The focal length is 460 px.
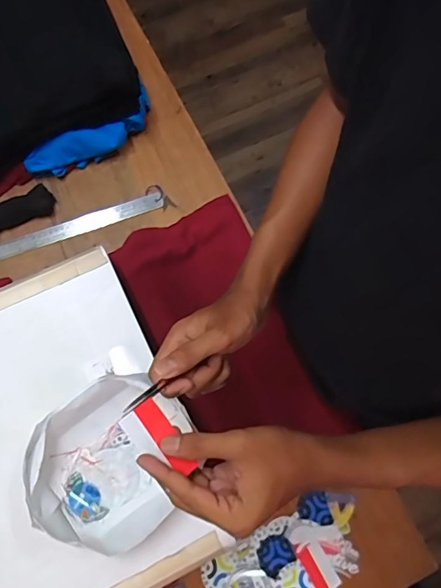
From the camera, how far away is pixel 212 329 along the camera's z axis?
0.411 meters

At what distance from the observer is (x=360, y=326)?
0.457 meters

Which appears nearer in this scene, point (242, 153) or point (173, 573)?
point (173, 573)

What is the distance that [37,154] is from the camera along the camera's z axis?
74.1cm

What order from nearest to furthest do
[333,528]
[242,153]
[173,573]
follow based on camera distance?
[173,573] < [333,528] < [242,153]

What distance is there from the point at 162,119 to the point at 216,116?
95.8 cm

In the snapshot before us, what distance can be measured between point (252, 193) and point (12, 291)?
1.172 meters

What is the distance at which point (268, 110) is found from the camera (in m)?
1.698

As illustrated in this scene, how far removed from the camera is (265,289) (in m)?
0.451

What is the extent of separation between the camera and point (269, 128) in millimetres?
1688

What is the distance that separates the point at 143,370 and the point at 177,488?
219mm

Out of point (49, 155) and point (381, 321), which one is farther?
point (49, 155)

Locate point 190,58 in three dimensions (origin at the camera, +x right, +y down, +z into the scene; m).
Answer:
(-0.116, -0.921, 1.745)

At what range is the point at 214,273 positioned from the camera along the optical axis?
757 millimetres

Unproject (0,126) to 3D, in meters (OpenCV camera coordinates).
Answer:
(-0.340, -0.259, 0.684)

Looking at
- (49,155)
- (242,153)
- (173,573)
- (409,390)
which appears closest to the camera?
(409,390)

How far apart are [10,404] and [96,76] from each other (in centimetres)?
53.6

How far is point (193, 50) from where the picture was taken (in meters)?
1.756

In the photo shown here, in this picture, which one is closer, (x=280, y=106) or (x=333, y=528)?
(x=333, y=528)

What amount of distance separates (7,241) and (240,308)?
50.9 centimetres

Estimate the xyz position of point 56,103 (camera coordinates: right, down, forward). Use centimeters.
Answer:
(-25.5, -29.5, 68.8)

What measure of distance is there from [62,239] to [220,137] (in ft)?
3.534

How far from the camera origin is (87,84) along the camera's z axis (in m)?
0.726
